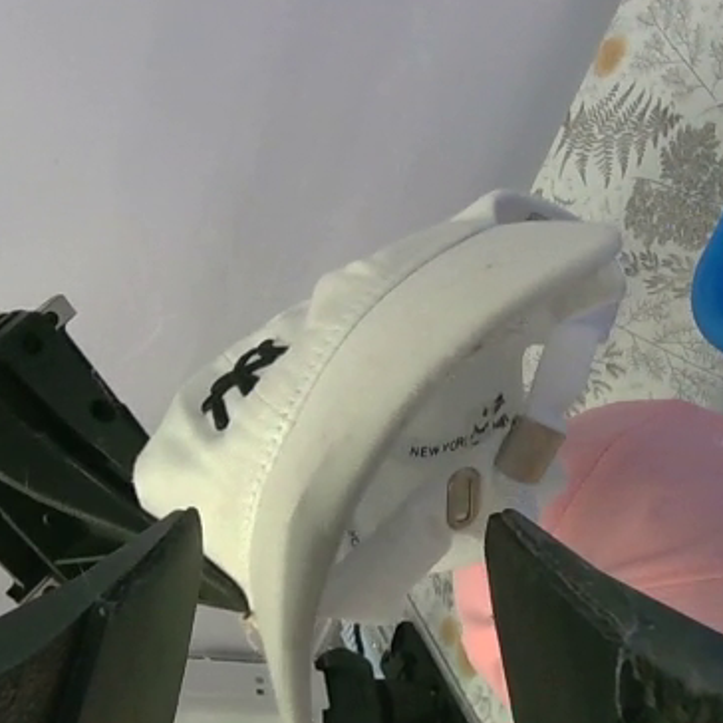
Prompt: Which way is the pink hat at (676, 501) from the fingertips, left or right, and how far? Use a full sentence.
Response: The side-to-side move that centers the gripper on the pink hat at (676, 501) is 14.3 cm to the right.

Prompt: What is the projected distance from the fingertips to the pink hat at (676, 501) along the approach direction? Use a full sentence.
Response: The pink hat at (676, 501) lies ahead of the gripper tips, along the gripper axis, by 10.2 cm.

